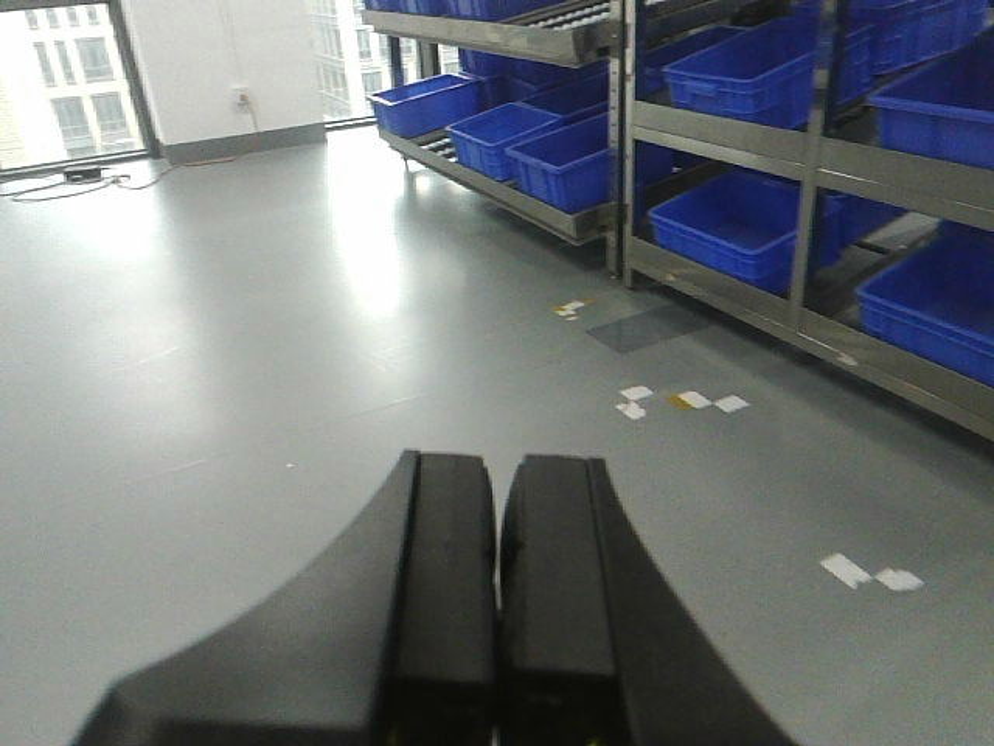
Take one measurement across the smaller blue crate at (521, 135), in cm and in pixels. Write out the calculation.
Actual size ≈ 40.4 cm
Opposite edges: (459, 159), (561, 121)
Size in the image = √((561 - 459)² + (159 - 121)²) = 109 px
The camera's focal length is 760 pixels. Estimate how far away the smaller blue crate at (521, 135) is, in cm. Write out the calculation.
Distance = focal length · actual size / size in the image = 760 · 40.4 / 109 = 281.7 cm
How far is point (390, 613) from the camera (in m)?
0.080
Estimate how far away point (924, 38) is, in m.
1.834
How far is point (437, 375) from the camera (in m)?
1.950
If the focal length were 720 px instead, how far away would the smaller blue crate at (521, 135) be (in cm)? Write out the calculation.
Distance = focal length · actual size / size in the image = 720 · 40.4 / 109 = 266.9 cm
